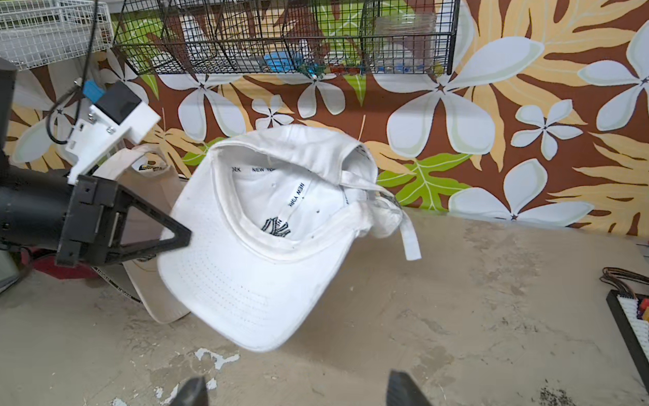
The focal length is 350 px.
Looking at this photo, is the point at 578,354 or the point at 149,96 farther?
the point at 149,96

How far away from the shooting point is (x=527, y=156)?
64.0cm

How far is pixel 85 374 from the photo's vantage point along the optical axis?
1.423 feet

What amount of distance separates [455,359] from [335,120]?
1.481ft

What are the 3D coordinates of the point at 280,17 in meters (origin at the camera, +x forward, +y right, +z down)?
(0.636, -0.084, -0.320)

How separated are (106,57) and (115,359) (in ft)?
2.252

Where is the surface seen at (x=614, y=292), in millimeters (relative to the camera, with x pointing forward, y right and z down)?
(501, 380, 110)

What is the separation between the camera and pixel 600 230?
0.666 metres

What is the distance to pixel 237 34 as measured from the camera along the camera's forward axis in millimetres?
676

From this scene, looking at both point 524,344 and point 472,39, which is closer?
point 524,344

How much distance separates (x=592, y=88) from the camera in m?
0.565

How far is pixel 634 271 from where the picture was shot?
1.821 ft

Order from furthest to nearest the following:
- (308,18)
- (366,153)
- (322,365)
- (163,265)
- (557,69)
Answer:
(308,18) → (557,69) → (322,365) → (366,153) → (163,265)

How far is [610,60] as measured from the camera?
0.542 metres

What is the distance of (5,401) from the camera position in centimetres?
40.6

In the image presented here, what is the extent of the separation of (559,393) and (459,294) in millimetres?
150

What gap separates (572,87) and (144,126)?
0.615 meters

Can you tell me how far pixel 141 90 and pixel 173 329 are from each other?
592 millimetres

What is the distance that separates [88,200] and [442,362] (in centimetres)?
41.3

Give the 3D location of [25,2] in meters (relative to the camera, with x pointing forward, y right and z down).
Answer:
(0.657, -0.618, -0.384)

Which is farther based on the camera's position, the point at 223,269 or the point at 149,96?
the point at 149,96

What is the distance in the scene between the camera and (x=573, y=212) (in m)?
0.665

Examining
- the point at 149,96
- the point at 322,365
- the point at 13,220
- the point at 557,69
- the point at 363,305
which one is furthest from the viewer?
the point at 149,96
